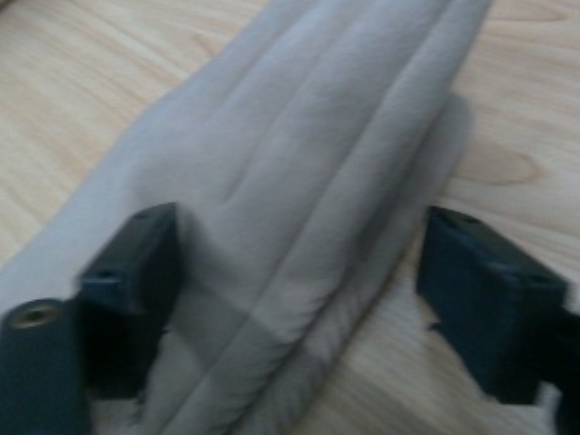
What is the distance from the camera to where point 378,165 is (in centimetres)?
9.3

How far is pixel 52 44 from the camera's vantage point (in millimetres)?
193

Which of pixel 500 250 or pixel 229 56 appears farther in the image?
pixel 229 56

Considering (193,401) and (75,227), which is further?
(75,227)

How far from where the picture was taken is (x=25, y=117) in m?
0.17

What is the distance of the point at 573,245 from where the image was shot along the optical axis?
10.9 cm

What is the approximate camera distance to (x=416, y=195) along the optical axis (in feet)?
0.34

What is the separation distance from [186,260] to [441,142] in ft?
0.24

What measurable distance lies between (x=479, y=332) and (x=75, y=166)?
0.14 metres

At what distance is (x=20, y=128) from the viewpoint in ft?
0.55

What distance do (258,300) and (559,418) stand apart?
2.13 inches

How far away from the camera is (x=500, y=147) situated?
4.96 inches

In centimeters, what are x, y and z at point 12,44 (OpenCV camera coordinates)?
(-14.1, -8.8, 20.0)

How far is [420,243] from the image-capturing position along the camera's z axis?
0.10 meters

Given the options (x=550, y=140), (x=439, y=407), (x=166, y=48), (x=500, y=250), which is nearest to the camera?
(x=500, y=250)

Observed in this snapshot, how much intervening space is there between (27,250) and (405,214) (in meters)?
0.11

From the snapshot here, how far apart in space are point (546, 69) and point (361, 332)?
0.346 ft

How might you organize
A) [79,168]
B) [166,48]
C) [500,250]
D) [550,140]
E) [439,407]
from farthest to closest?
1. [166,48]
2. [79,168]
3. [550,140]
4. [439,407]
5. [500,250]

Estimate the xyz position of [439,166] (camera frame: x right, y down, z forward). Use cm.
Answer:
(3.8, -1.3, 10.8)

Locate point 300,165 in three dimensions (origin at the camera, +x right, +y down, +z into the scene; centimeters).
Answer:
(0.2, -1.2, 9.4)

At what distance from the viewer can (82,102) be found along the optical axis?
0.17 meters

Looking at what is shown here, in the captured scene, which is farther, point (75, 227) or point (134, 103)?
point (134, 103)

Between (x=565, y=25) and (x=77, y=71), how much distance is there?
0.625ft
